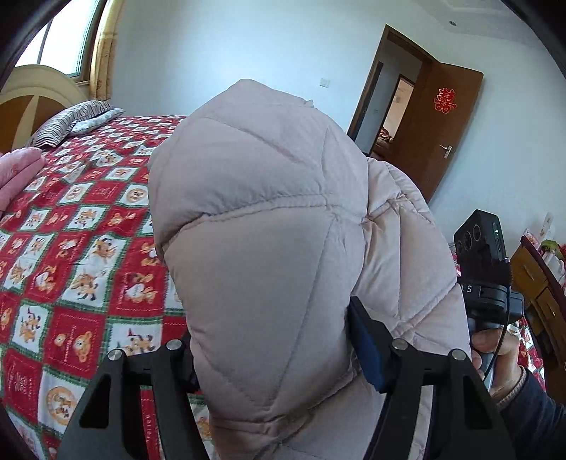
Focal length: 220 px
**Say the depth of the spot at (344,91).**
I'd say 178.2 centimeters.

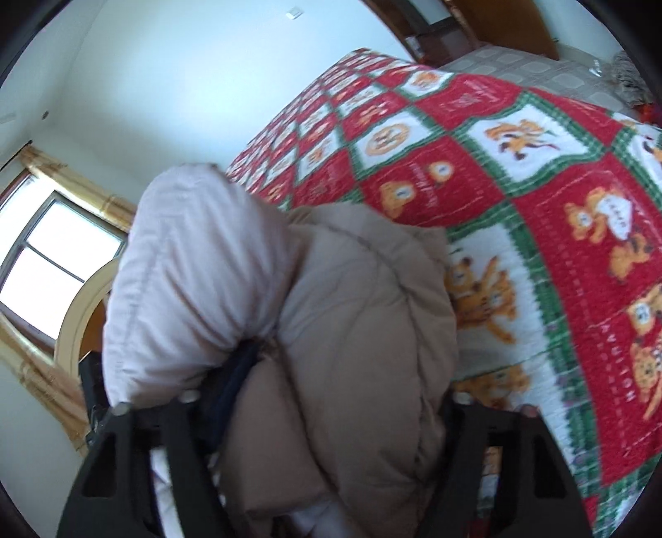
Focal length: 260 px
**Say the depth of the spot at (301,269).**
I'd say 10.3 centimeters.

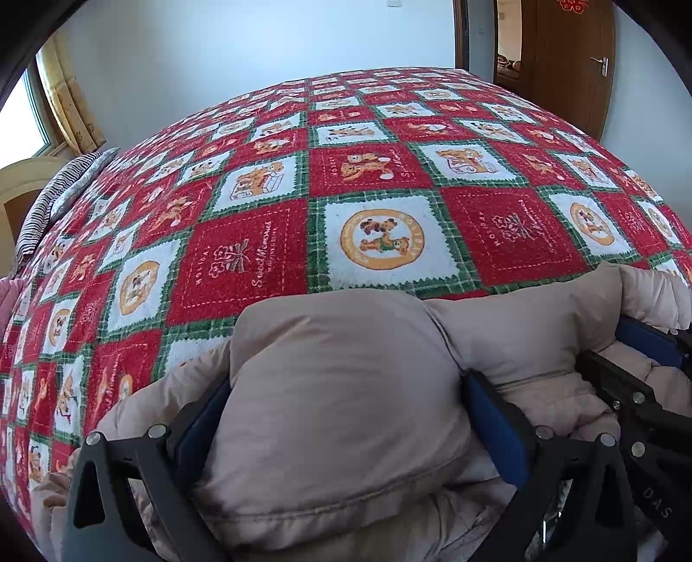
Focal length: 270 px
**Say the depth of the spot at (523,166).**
I'd say 19.7 centimeters.

